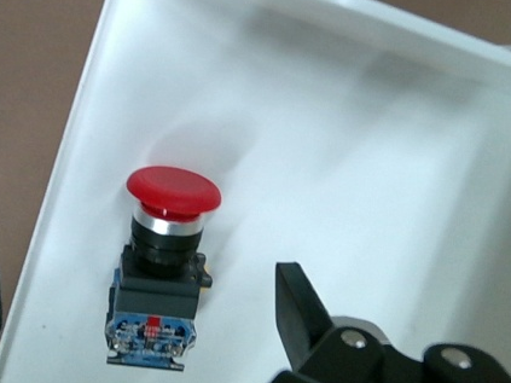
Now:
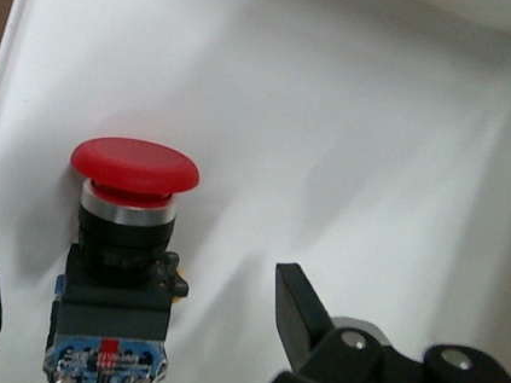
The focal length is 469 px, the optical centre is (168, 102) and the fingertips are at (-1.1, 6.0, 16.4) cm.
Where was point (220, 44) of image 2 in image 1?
[242, 95]
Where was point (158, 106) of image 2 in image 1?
[194, 142]
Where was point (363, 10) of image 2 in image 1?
[355, 66]
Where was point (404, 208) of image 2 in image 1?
[392, 215]
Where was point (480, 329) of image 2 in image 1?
[464, 298]
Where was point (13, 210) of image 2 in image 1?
[82, 218]
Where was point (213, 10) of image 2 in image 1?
[237, 70]
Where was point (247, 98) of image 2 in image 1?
[262, 135]
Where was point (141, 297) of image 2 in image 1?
[176, 287]
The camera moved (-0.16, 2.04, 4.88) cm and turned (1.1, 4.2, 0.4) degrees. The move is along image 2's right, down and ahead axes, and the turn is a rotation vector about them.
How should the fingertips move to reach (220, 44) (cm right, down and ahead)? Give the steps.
Same point in image 1: (242, 95)
Lens distortion: small
Corrected for the turn = (242, 95) rotated by (-1.1, -4.2, -0.4) degrees = (207, 104)
Parallax in y = 104 - 44 = 60 px
Pixels from centre = 104 - 102 = 2 px
Depth = (focal length * move down - pixels from centre * move ahead) / parallax = (469 * 2.04 - 2 * 4.88) / 60 = (956.76 - 9.76) / 60 = 947 / 60 = 15.8 cm
Right of the camera = (x - centre x) * depth / focal length = (220 - 168) * 15.8 / 469 = 1.8 cm
Down from the camera = (y - centre y) * depth / focal length = (44 - 102) * 15.8 / 469 = -2.0 cm
Offset = (right, down, depth) - fingertips = (1.8, -2.0, 15.8) - (-1.1, 6.0, 16.4) = (2.9, -8.0, -0.6) cm
Is that point where the fingertips would close? no
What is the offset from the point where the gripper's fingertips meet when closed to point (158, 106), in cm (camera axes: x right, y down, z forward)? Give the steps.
Same point in image 1: (194, 142)
Lens distortion: small
Corrected for the turn = (194, 142) rotated by (-1.1, -4.2, -0.4) degrees = (160, 151)
Parallax in y = 151 - 106 = 45 px
Pixels from centre = 151 - 102 = 49 px
Depth = (focal length * move down - pixels from centre * move ahead) / parallax = (469 * 2.04 - 49 * 4.88) / 45 = (956.76 - 239.12) / 45 = 717.64 / 45 = 15.9 cm
Right of the camera = (x - centre x) * depth / focal length = (158 - 168) * 15.9 / 469 = -0.3 cm
Down from the camera = (y - centre y) * depth / focal length = (106 - 102) * 15.9 / 469 = 0.1 cm
Offset = (right, down, depth) - fingertips = (-0.3, 0.1, 15.9) - (-1.1, 6.0, 16.4) = (0.8, -5.9, -0.5) cm
Is that point where the fingertips would close? no
